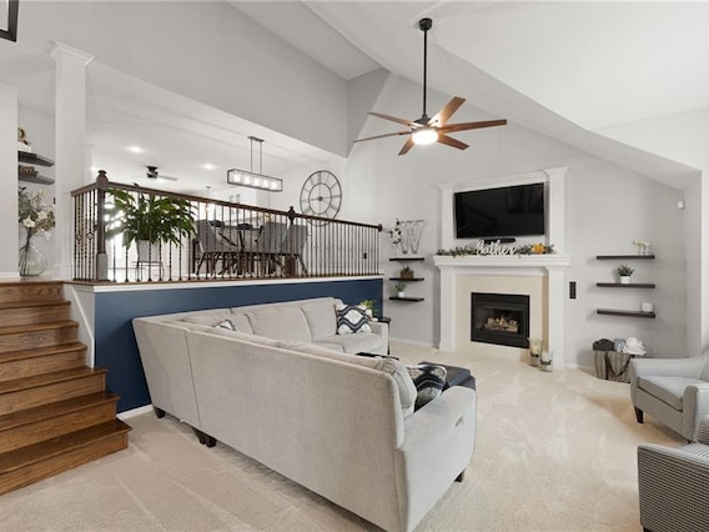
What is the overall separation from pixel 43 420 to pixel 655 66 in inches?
225

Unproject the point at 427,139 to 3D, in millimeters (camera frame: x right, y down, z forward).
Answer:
(709, -1232, 3523)

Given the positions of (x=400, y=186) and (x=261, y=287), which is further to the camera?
(x=400, y=186)

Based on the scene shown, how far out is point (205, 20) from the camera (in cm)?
494

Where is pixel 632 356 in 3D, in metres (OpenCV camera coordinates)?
(3.39, 1.10, 4.42)

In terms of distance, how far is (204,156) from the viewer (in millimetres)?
7370

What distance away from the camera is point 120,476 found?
2422mm

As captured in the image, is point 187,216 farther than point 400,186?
No

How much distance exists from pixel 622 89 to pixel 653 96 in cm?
33

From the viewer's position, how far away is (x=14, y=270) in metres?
4.73

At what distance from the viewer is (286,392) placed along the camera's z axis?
2.07 m

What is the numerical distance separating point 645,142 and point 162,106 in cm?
585

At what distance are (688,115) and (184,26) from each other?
233 inches

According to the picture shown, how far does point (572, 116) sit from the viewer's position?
3817 mm

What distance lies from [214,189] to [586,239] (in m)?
9.53

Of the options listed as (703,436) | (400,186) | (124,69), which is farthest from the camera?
(400,186)

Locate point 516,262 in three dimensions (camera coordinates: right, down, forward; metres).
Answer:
(2.40, -0.05, 5.39)

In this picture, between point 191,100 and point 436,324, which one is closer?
point 191,100

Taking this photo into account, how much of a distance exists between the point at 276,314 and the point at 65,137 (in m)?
2.92

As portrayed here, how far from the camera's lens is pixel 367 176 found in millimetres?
7215

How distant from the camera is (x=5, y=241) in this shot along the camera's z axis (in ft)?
15.2

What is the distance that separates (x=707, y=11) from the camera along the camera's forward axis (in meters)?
2.72

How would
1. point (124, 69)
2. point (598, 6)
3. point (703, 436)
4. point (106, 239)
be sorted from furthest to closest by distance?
point (124, 69) → point (106, 239) → point (598, 6) → point (703, 436)
